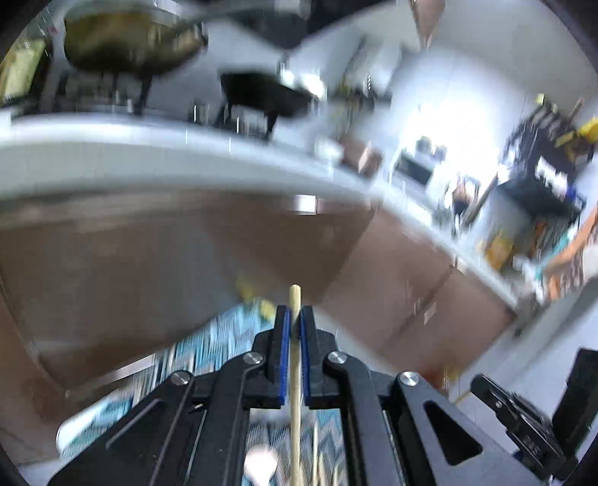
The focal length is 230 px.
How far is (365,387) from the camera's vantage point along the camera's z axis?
6.1 centimetres

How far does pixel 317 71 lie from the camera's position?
986 mm

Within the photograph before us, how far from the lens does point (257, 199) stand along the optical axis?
34.8 centimetres

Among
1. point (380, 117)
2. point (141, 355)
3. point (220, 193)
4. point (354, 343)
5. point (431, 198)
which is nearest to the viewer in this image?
point (220, 193)

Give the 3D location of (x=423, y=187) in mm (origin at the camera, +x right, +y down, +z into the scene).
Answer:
(819, -373, 1354)

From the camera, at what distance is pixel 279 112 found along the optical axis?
55.0 cm

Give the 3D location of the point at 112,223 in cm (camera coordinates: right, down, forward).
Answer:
(-18.3, -2.1, 17.6)

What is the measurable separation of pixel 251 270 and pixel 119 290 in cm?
27.5

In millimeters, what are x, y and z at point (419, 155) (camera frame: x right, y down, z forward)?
(807, -592, 1342)

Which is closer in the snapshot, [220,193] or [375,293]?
[220,193]

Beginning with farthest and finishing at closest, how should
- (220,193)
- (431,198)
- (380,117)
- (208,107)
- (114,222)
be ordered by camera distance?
1. (380,117)
2. (431,198)
3. (208,107)
4. (220,193)
5. (114,222)

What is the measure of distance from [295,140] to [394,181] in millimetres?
730

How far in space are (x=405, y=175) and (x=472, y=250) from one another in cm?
68.1

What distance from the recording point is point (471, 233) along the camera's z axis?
1.243 metres

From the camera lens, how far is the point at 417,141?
1.336 metres

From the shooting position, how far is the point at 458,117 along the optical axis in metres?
1.172

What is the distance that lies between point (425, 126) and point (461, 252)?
992mm

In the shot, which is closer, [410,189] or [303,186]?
[303,186]

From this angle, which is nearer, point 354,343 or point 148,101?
point 148,101

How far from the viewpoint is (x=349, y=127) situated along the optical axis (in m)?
1.547

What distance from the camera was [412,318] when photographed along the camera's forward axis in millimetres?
1002

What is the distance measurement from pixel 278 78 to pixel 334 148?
0.785m

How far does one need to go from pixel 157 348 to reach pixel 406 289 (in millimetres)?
1017
